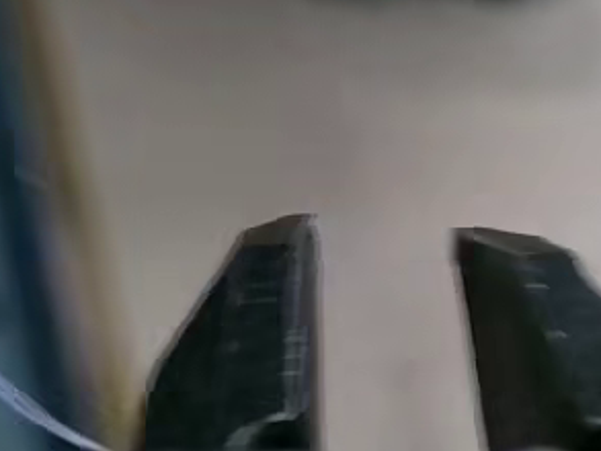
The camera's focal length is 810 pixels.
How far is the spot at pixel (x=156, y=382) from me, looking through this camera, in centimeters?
7.2 centimeters

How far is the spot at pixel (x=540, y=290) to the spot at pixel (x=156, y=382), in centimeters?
3.9 centimeters

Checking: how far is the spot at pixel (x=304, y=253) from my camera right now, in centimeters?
10.1 centimeters

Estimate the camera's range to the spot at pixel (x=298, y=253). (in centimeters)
9.9 centimeters

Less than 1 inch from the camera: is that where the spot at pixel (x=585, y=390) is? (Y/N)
N

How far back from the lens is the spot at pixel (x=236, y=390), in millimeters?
71 millimeters

